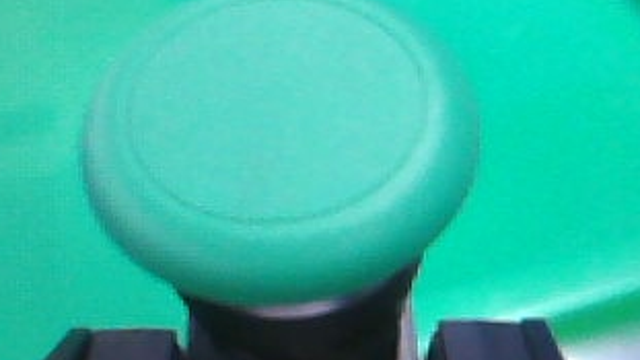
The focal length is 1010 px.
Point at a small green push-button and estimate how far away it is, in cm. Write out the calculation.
Pixel: (285, 134)
Opposite edges: (85, 145), (476, 145)
Size in the image = 476 - 85 = 391 px
Actual size: about 3.6 cm
Depth = focal length * actual size / size in the image = 1010 * 3.6 / 391 = 9.3 cm
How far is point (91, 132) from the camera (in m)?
0.096
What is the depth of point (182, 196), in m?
0.088
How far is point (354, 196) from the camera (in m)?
0.086
